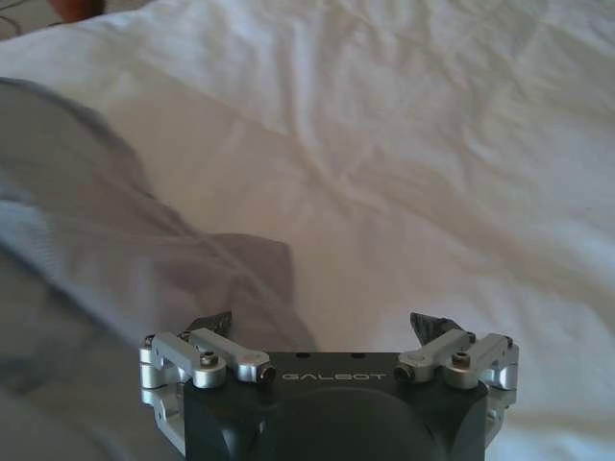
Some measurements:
What's the z-distance of the point at column 514, row 297 from the camera? A rough figure will do.
31cm
What's the z-distance of the point at column 493, row 90 from the camera? A rough figure will do.
50cm
What's the z-distance of the point at column 477, row 23 from the camera? A rough figure will do.
64cm
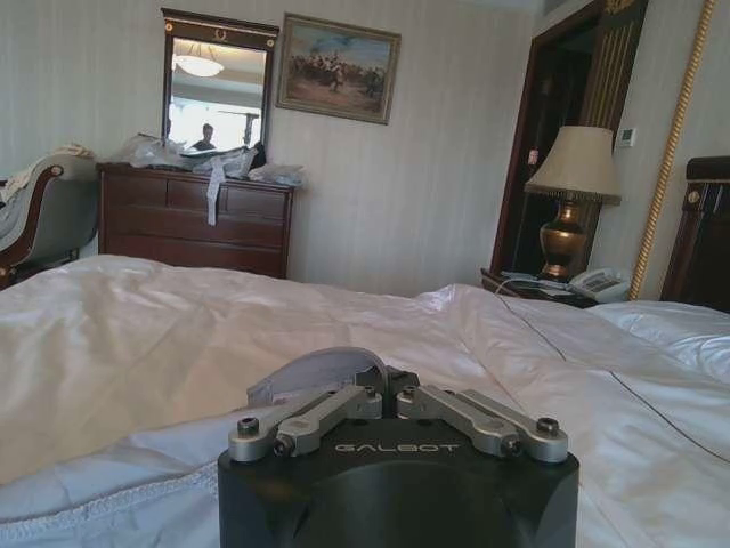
What's the z-distance of the point at column 408, row 114 from the camera? A rough figure will do.
326cm
What's the z-distance of the point at column 501, row 174 from the camera? A rough figure will do.
343cm
What's the z-distance of the point at column 522, row 230 from the camera? A rough figure will do.
339cm
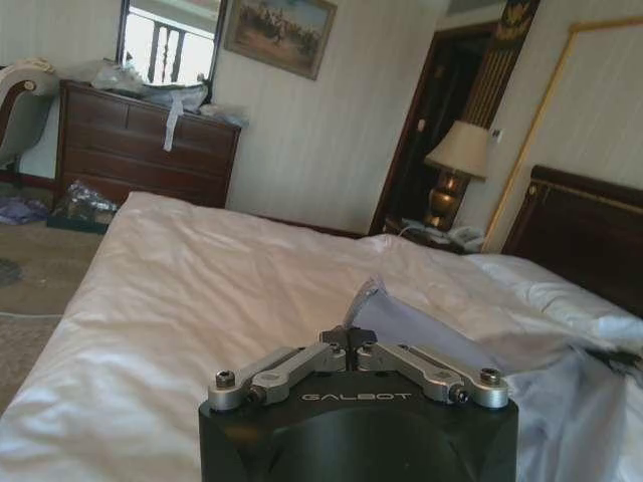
What's the z-distance of the point at column 88, row 64 from the camera? A rough figure will do.
264cm
What's the z-distance of the point at column 549, row 222 from the camera? A rough figure will do.
221cm
What's the z-distance of the point at column 212, row 58 from the camera? A rough figure will do.
313cm
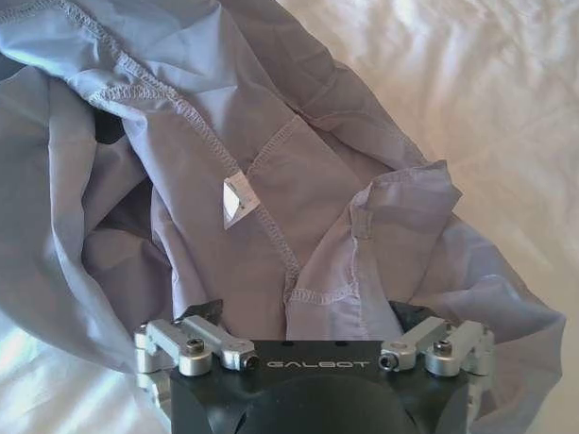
What's the z-distance of the point at column 164, row 213 from the camera? A rough figure will do.
22cm
What's the z-distance of the point at column 313, row 324 from the camera? A rough figure will do.
25cm
What's the z-distance of the point at column 409, row 35 from the camera? A rough figure will do.
53cm
